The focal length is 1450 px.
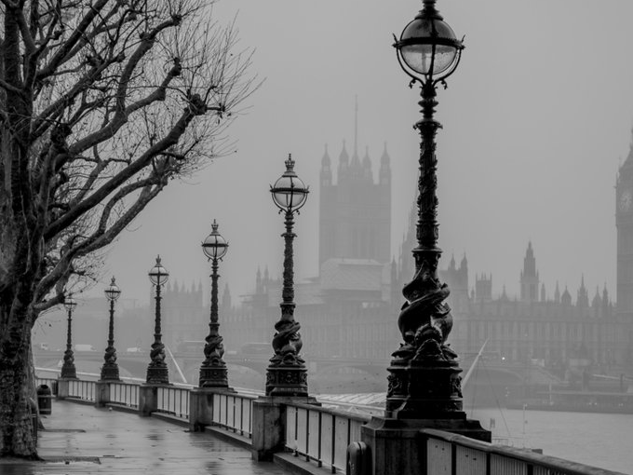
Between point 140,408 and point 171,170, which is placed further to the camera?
point 140,408

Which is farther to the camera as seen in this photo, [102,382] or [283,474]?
[102,382]

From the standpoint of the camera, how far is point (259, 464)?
863 inches

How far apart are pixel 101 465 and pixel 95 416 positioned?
798 inches

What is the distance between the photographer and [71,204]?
25653 millimetres

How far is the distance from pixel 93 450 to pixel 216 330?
355 inches

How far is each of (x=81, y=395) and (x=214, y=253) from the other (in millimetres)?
26819

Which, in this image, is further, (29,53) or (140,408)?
(140,408)

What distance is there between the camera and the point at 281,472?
20399 millimetres

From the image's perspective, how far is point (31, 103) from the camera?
2103cm

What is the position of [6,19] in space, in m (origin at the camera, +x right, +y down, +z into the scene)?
(-4.52, -3.18, 21.05)

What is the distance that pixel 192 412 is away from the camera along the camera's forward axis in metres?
32.7

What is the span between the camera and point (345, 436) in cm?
1747

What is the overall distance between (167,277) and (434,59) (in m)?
29.5

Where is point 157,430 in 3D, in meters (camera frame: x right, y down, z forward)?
(-3.60, 4.38, 32.78)

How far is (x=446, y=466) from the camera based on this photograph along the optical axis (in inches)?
488

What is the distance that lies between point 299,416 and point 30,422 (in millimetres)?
4156

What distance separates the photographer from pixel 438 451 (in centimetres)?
1271

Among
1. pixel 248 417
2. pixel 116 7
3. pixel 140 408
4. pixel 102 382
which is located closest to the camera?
pixel 116 7

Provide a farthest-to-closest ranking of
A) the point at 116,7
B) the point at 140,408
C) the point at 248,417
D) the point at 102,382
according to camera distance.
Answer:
the point at 102,382
the point at 140,408
the point at 248,417
the point at 116,7

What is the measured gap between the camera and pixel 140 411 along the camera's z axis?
4248 centimetres

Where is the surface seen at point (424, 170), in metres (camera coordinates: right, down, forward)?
(1.05, -0.65, 14.09)

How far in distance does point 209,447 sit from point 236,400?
2740mm
